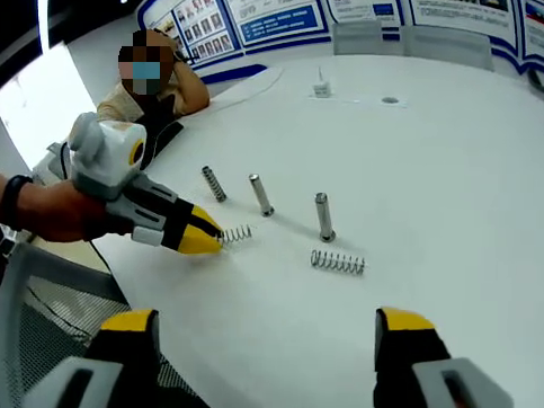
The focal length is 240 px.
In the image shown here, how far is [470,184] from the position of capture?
0.748 feet

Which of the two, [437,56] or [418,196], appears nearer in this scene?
[418,196]

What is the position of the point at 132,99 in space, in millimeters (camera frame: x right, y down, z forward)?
(-450, -336, 617)

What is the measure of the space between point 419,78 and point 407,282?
2.117 ft

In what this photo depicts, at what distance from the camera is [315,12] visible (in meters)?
1.709

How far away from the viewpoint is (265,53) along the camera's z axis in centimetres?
241.6

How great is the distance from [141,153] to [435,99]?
22.78 inches

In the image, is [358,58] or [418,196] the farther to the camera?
[358,58]

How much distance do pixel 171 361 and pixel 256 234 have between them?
0.172 meters

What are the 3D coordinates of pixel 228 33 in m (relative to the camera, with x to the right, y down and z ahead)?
(-0.556, -2.195, 2.440)

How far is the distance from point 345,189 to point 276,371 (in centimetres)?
22.0

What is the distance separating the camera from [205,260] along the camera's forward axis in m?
0.268

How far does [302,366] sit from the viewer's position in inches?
6.14

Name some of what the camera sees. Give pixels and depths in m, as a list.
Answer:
- loose spring [339, 262]: 0.218 m

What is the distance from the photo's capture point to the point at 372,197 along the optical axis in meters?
0.266

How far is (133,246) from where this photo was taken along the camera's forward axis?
0.329 m

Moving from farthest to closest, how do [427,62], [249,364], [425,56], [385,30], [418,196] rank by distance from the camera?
[385,30] > [425,56] > [427,62] > [418,196] > [249,364]

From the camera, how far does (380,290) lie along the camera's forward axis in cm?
18.5
